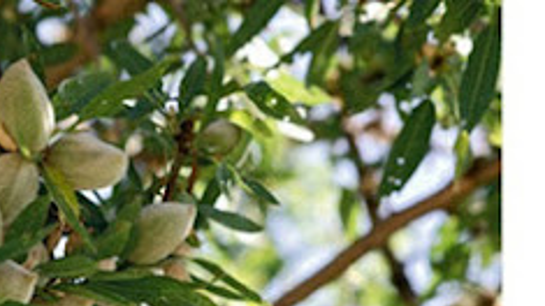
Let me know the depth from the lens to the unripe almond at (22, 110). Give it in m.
0.953m
